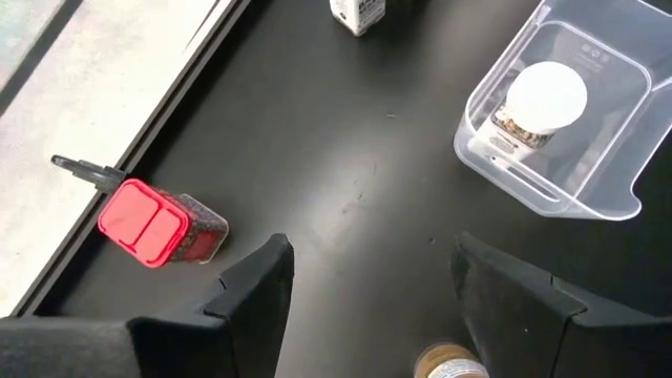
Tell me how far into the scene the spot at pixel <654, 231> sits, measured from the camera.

12.0 inches.

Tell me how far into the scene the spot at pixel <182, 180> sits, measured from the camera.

14.3 inches.

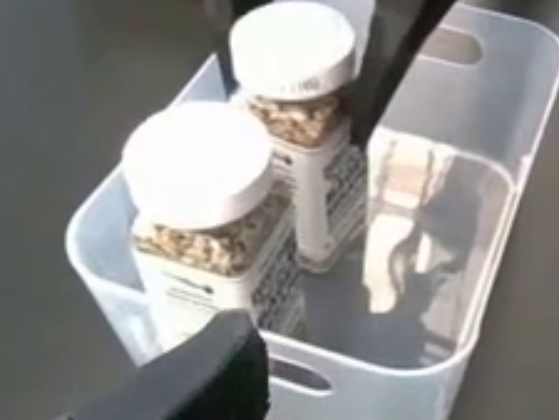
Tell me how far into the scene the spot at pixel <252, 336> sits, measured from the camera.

3.9 inches.

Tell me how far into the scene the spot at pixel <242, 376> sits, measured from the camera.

3.7 inches.

